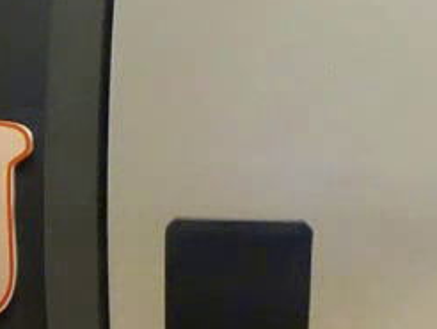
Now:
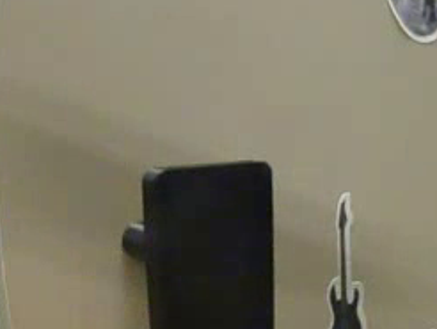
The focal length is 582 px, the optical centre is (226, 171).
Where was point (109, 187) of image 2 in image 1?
out of view
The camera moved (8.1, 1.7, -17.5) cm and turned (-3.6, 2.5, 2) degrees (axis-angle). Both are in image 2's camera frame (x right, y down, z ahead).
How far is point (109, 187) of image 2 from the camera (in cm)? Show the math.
Same point in image 1: out of view, so can't triangulate
Depth by eye ~ 15.5 cm
